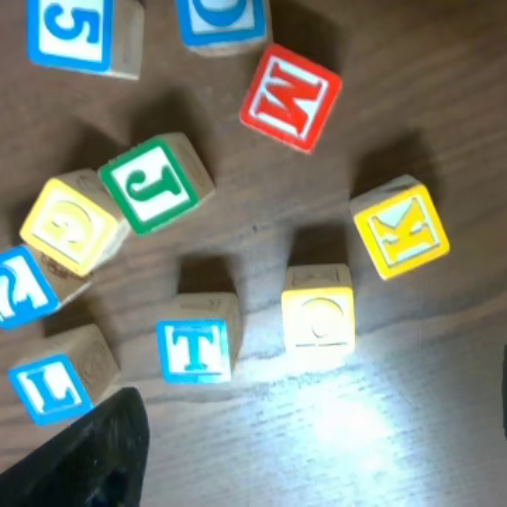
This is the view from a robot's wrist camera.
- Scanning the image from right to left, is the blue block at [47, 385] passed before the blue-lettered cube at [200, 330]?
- no
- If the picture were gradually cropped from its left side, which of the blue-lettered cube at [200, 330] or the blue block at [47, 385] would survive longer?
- the blue-lettered cube
